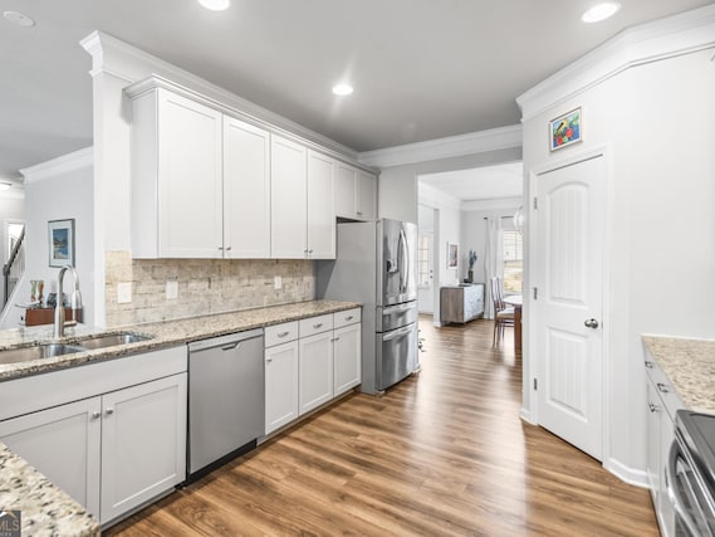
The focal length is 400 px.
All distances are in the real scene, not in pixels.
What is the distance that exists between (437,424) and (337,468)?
1035 mm

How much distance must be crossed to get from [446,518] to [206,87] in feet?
10.6

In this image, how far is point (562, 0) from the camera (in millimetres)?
2133

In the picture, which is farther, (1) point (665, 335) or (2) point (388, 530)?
(1) point (665, 335)

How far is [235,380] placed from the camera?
252cm

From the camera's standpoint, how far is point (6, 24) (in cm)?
218

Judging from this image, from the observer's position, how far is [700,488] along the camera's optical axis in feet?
3.56

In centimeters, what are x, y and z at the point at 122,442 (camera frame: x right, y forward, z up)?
(-115, 190, -85)

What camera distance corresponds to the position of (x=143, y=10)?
211 cm

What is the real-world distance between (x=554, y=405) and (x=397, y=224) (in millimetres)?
2100

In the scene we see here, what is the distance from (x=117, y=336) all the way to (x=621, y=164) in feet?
10.5

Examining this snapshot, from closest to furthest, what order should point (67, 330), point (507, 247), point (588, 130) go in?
1. point (67, 330)
2. point (588, 130)
3. point (507, 247)

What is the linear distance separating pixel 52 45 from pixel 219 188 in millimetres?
1298

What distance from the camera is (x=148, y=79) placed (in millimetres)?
2337

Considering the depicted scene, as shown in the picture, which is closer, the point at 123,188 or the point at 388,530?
the point at 388,530

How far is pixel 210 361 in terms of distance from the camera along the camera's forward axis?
2346 millimetres

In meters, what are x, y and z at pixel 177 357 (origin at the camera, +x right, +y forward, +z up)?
(-1.00, 2.16, -0.49)

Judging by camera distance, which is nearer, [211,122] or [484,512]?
[484,512]

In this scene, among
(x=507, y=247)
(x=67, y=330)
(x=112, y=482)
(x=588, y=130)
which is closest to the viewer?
(x=112, y=482)

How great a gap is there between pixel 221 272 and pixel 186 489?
1.55 metres

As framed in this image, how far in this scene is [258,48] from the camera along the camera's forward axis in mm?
2519

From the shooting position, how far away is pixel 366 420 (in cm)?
329

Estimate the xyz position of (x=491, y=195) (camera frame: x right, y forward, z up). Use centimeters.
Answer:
(279, 841, 152)
